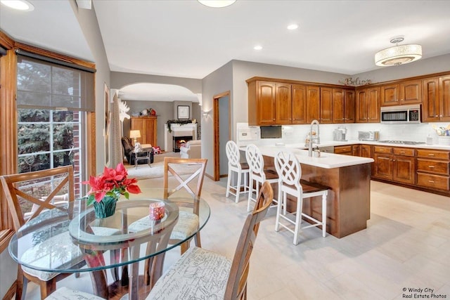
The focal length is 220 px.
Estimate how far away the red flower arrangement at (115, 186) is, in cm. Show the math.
Edge pixels: (87, 201), (141, 191)
True size ≈ 33.8 cm
Size in the image = √((141 - 87)² + (201 - 191)²) = 55 px
Distance = focal length × true size / size in the image = 220 × 33.8 / 55 = 135.2 cm
